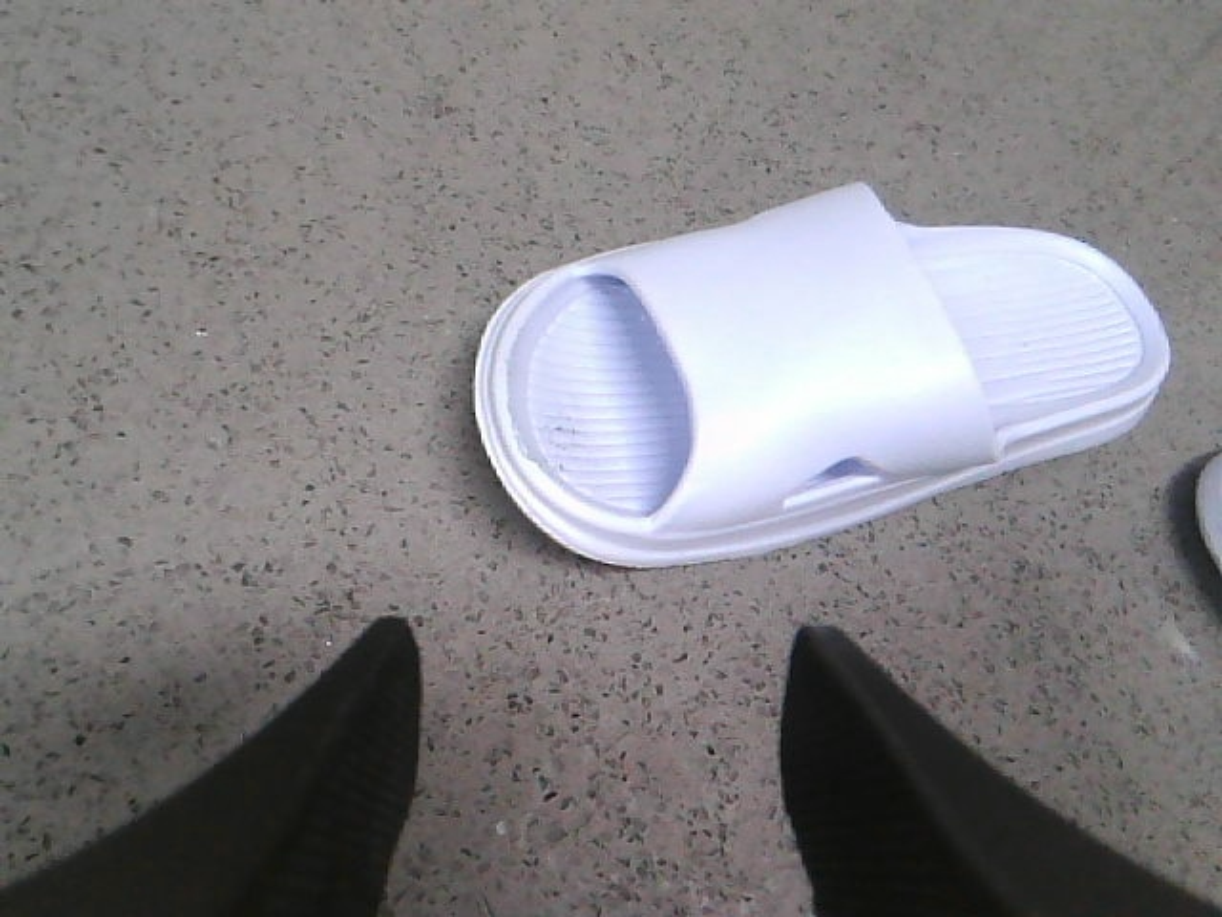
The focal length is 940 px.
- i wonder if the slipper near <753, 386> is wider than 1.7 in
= yes
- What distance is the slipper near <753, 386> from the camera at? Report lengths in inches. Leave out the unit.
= 9.1
